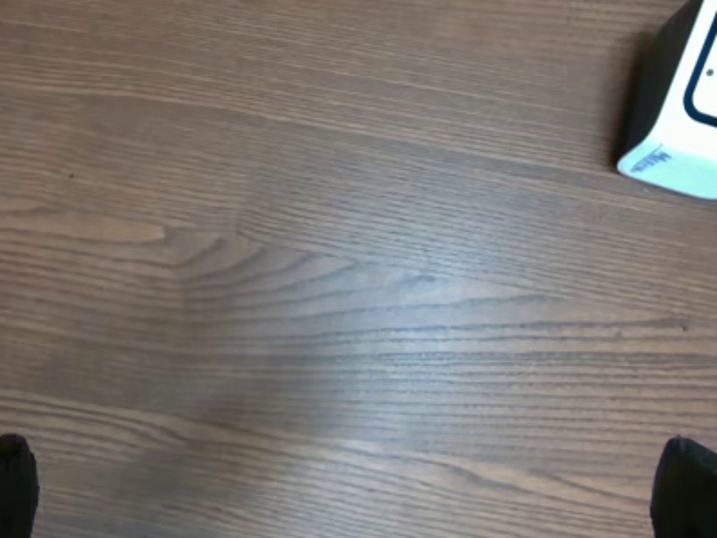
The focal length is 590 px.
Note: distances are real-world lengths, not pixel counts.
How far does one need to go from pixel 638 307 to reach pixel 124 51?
1.339 feet

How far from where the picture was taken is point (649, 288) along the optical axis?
429mm

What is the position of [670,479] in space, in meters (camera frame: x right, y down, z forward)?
(0.047, 0.031, 0.089)

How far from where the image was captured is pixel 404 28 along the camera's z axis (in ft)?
1.414

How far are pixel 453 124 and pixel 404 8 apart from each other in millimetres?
95

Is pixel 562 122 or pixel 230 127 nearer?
pixel 230 127

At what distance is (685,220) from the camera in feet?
1.435

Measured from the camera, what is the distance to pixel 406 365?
40.4cm

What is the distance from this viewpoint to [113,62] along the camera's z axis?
15.96 inches

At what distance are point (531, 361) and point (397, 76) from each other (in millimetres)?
223

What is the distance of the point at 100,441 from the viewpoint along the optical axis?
377 millimetres

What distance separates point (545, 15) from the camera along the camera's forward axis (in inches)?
17.48

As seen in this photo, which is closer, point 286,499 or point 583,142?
point 286,499

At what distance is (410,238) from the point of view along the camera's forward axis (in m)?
0.414

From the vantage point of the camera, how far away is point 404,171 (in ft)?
1.375

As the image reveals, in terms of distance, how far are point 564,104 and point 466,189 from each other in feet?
0.329

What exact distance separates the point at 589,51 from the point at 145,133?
331mm

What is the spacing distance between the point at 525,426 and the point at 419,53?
0.276 metres

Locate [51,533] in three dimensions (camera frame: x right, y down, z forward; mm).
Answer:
(-196, 169, 368)

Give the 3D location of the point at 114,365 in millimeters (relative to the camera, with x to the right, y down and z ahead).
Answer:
(-161, 63, 383)
